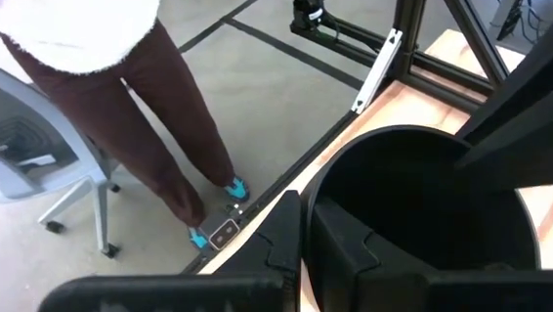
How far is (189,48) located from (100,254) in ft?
4.806

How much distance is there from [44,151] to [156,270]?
0.615 m

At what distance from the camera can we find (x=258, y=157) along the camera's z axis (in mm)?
1598

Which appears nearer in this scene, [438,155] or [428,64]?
[438,155]

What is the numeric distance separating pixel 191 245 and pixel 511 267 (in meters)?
1.359

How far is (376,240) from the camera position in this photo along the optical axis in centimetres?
7.3

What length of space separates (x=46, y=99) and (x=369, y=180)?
39.73 inches

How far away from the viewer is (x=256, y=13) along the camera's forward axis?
2344mm

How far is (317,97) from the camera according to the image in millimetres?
1774

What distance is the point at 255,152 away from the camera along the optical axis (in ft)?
5.317

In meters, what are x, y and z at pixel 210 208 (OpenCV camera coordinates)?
(-0.294, 0.235, 1.435)

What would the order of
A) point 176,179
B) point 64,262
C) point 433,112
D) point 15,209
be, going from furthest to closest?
point 15,209
point 64,262
point 176,179
point 433,112

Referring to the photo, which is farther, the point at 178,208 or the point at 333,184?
the point at 178,208

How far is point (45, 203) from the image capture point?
1.572 metres

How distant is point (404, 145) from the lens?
12.1cm

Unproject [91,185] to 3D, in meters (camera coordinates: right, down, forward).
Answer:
(-0.770, 0.122, 1.333)

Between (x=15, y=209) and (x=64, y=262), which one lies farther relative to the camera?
(x=15, y=209)

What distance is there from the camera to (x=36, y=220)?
1.527m

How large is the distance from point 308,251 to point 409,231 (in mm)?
71

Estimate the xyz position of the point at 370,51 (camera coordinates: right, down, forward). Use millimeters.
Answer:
(200, -222, 670)

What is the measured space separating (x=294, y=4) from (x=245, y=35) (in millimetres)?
1626

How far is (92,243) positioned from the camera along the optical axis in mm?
1414

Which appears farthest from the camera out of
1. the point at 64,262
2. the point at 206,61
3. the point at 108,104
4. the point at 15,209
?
the point at 206,61
